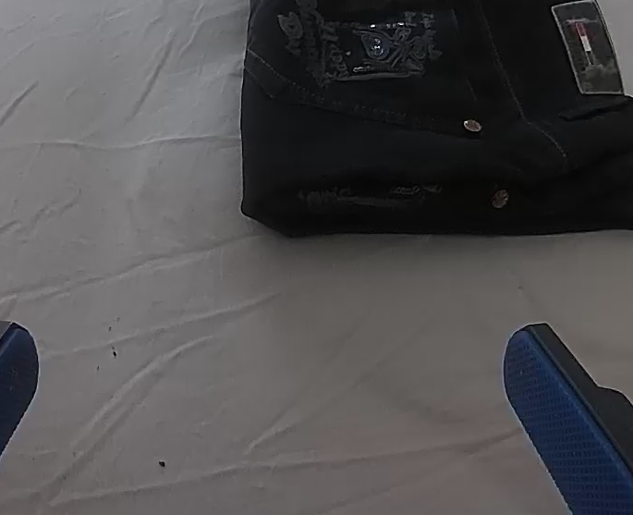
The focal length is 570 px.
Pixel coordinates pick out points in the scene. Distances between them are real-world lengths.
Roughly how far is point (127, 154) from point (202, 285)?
0.108 meters

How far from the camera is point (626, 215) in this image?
35.3 centimetres

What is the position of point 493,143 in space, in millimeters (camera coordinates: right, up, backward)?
(113, 69, -344)

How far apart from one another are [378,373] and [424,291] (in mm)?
57

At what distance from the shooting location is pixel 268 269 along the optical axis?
0.329 m

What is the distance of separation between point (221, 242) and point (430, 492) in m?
0.185

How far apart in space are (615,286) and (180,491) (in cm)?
28.8

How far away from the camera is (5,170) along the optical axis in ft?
1.111

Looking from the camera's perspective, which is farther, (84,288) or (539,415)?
(84,288)

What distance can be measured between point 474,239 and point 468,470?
0.143m

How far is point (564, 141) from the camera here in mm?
343

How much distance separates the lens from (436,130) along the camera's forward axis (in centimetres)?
35.0

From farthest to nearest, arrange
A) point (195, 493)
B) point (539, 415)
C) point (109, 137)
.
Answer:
point (109, 137) → point (195, 493) → point (539, 415)

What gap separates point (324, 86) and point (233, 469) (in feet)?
0.784

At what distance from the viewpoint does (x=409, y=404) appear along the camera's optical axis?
29.9 centimetres

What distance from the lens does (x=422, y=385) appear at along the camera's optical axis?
1.001ft

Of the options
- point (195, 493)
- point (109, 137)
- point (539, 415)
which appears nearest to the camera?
point (539, 415)

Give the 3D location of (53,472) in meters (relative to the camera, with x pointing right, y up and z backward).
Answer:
(-0.133, -0.118, -0.260)

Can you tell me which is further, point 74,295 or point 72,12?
point 72,12

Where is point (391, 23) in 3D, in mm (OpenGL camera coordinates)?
(58, 172, -397)

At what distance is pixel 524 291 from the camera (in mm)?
334

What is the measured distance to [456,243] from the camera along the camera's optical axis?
0.347 metres

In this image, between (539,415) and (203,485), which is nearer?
(539,415)
